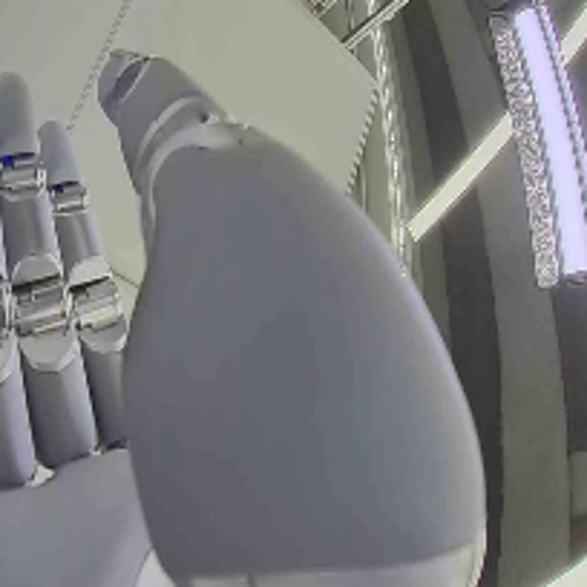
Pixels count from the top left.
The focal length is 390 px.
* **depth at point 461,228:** 2.49 m.
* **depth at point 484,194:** 2.40 m.
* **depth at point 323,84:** 1.50 m.
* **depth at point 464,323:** 2.37 m.
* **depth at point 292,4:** 1.33 m.
